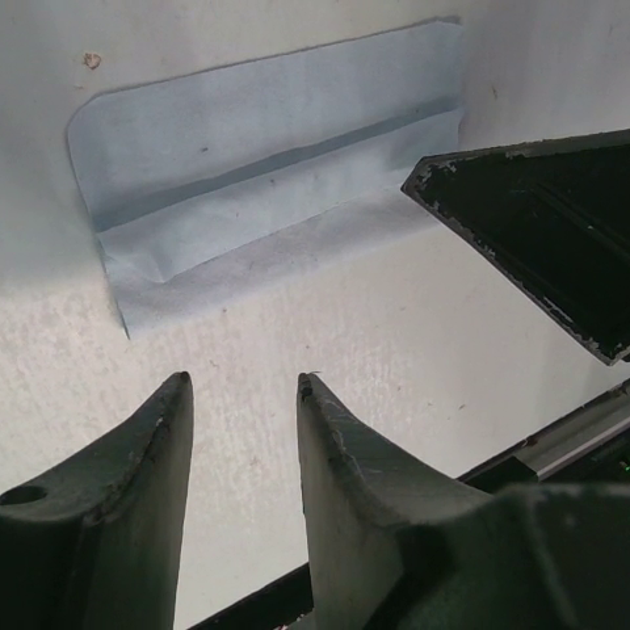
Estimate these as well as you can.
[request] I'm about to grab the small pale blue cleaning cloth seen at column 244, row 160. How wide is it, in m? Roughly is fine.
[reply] ~0.07 m.
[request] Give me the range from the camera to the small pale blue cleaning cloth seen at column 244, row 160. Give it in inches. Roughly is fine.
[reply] ~7 in.
